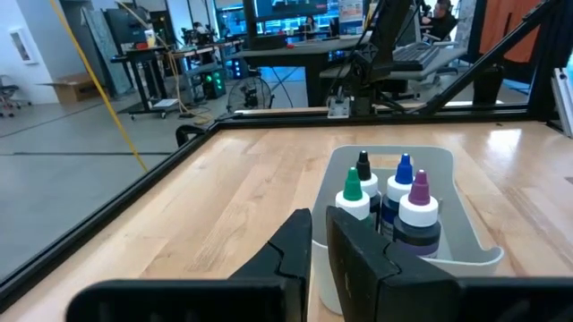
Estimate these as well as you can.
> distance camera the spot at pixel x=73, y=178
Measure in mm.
2441 mm.
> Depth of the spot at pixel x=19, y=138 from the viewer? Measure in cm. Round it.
366 cm.
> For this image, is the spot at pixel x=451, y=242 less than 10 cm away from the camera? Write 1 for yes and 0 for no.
0
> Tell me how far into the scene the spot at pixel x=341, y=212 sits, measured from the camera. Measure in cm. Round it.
10 cm.
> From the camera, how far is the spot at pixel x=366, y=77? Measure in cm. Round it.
64 cm.
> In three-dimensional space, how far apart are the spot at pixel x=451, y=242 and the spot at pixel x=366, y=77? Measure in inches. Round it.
17 in.
